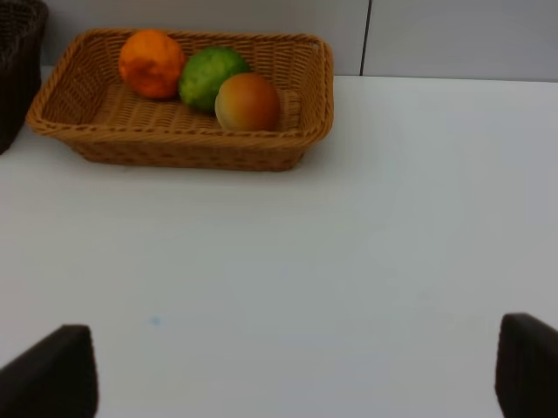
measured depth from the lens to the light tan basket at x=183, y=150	0.523 m
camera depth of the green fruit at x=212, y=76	0.564 m
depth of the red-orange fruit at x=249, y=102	0.528 m
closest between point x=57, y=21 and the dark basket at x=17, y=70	the dark basket at x=17, y=70
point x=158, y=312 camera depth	0.440 m
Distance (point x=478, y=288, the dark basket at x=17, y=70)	0.495 m
